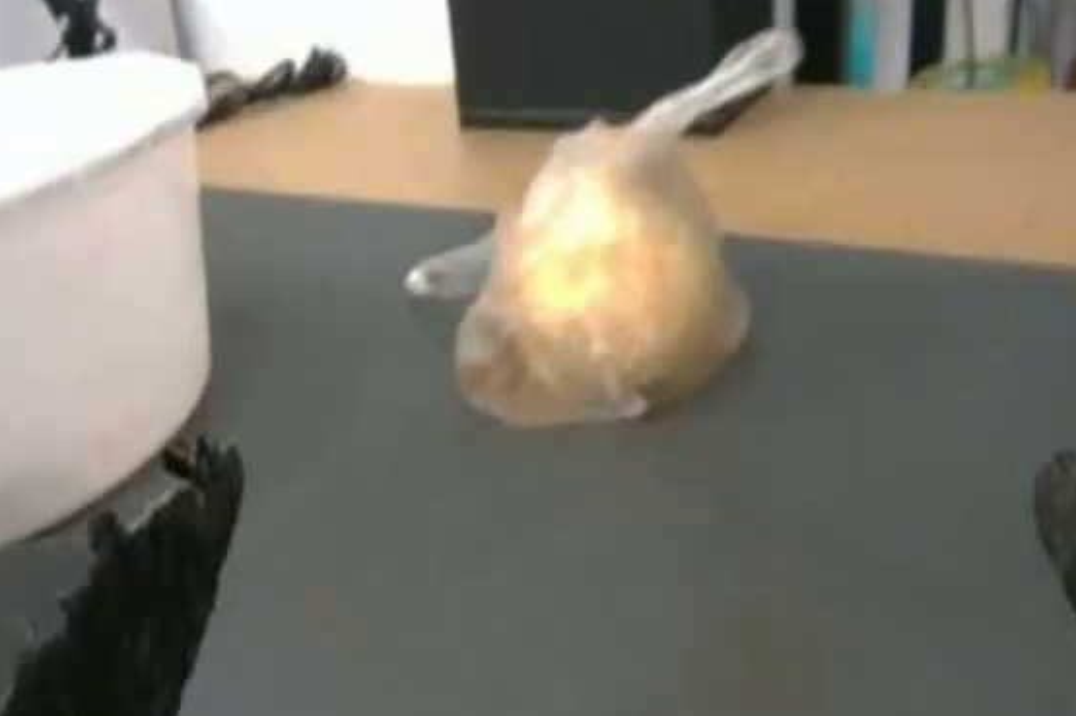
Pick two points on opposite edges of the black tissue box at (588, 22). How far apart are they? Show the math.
Actual size ≈ 22.7 cm
Edge pixels: (451, 38), (773, 2)
Size in pixels = √((773 - 451)² + (38 - 2)²) = 324 px
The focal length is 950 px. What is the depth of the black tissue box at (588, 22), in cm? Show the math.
Depth = focal length × actual size / size in pixels = 950 × 22.7 / 324 = 66.6 cm
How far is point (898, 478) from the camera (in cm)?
31.3
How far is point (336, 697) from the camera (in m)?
0.272
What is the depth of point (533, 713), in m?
0.259
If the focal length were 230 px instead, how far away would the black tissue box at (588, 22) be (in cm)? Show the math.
Depth = focal length × actual size / size in pixels = 230 × 22.7 / 324 = 16.1 cm
